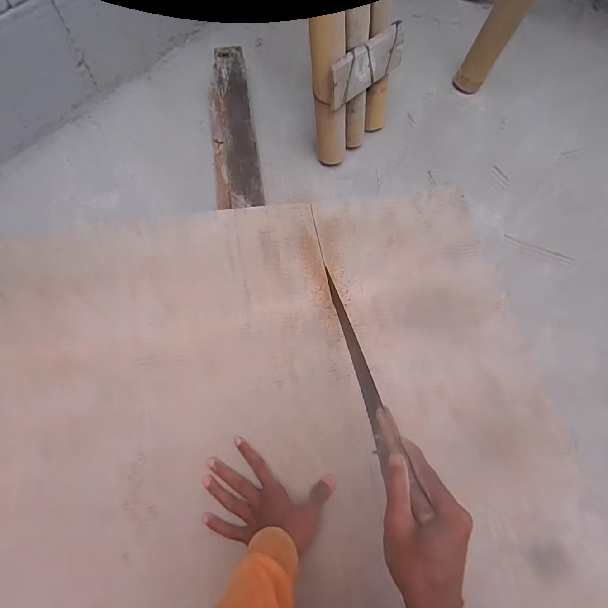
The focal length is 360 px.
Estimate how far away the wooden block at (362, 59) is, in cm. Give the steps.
Endpoints: (401, 21), (332, 110)
Physical size ≈ 21.0 cm
Apparent size = √((401 − 332)² + (110 − 21)²) = 113 px
Depth = focal length × physical size / apparent size = 360 × 21.0 / 113 = 66.9 cm
